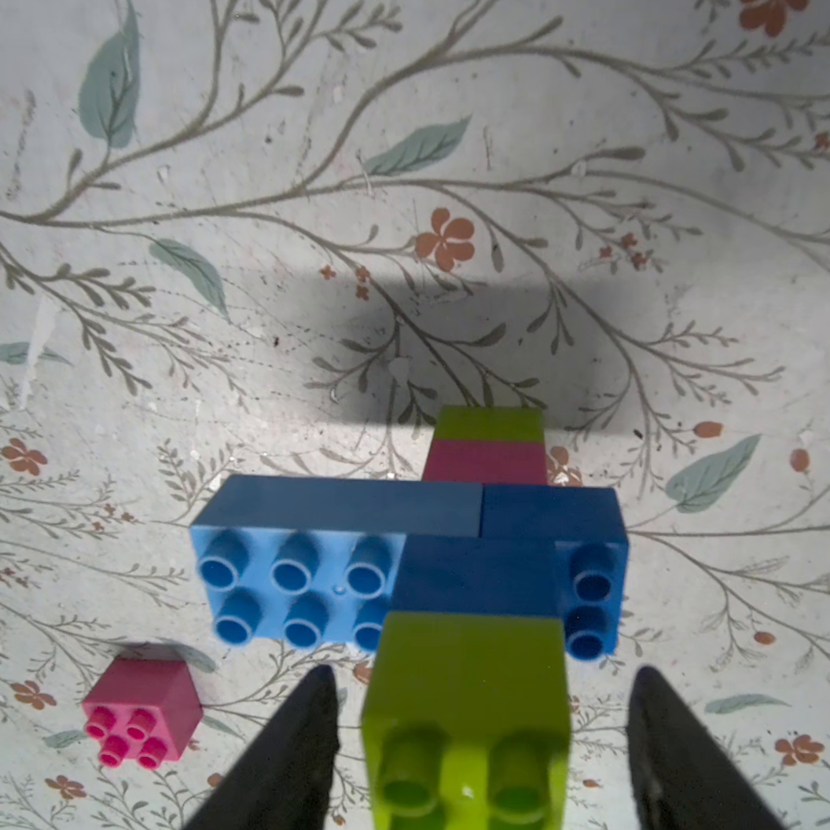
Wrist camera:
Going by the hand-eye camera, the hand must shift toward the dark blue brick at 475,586 up.
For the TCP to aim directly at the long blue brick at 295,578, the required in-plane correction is 4 centimeters to the left and 0 centimeters up.
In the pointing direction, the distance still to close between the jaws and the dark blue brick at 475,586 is 1 centimeter.
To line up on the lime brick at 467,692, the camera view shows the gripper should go up.
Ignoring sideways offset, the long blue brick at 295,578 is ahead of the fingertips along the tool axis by 2 centimeters.
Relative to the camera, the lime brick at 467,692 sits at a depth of 8 centimeters.
